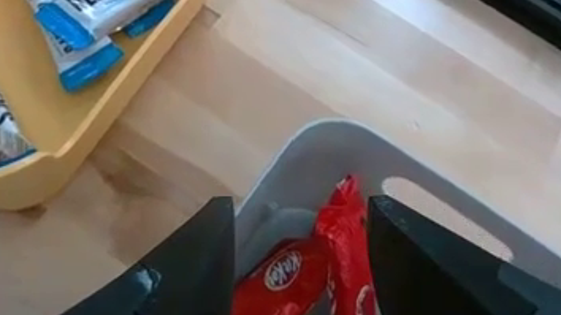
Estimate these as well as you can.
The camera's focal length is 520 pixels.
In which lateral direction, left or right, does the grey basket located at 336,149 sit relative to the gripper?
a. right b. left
a

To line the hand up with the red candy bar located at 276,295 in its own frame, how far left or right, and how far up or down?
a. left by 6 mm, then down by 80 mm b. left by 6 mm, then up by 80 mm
a

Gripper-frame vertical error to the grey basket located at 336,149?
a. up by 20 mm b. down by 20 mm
b

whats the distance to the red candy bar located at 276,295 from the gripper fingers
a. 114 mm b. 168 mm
a

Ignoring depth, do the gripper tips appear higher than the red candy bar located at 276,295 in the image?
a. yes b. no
a

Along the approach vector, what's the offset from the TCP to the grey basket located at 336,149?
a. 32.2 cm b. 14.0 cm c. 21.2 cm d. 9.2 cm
d

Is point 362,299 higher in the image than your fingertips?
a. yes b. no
b

